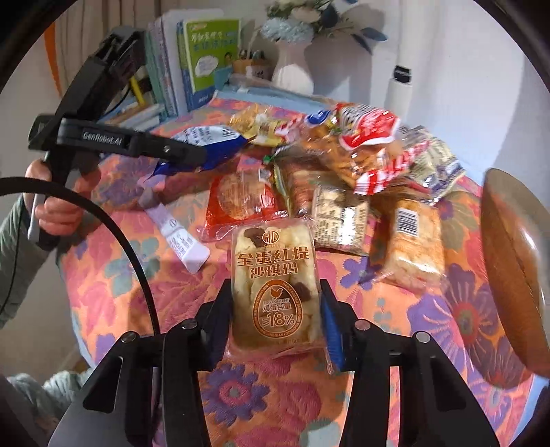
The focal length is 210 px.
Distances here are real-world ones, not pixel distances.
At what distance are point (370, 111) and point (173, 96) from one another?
50.3cm

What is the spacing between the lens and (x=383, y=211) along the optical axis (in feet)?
0.610

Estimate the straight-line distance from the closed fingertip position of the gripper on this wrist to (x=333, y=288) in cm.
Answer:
4.8

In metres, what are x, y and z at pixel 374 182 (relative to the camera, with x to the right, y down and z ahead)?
(0.068, -0.032, 0.128)

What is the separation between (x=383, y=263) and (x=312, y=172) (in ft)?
0.338

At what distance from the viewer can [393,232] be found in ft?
0.480

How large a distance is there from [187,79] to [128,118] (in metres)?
0.185

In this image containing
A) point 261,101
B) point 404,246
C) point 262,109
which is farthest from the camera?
point 261,101

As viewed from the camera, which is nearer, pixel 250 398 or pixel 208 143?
pixel 250 398

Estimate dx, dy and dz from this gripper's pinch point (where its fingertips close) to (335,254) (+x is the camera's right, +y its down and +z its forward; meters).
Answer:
(0.050, -0.016, 0.039)

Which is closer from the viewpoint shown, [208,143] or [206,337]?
[206,337]

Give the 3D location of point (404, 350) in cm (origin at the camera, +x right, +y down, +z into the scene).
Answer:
(5.1, 4.8, 6.1)

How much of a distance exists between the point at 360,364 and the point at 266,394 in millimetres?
80

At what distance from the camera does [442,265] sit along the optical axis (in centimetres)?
11.7

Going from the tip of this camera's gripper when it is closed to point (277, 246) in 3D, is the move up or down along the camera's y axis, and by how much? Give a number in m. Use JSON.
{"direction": "up", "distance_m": 0.027}

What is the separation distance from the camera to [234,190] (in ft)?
0.580

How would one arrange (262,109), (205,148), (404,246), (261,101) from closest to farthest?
(404,246) → (205,148) → (262,109) → (261,101)

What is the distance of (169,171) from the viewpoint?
0.170m

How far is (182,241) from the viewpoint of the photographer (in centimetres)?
18.0

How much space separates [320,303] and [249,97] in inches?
18.53

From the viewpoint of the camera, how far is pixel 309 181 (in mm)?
181

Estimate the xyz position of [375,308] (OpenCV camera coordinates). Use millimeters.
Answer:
(75, 59, 135)

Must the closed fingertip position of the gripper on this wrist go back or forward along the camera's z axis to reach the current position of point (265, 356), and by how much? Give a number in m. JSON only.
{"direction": "back", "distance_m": 0.036}

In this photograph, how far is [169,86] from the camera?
1.301 feet

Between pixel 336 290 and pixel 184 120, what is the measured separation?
1.484 feet

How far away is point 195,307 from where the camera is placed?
14.0cm

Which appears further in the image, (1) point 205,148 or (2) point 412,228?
(1) point 205,148
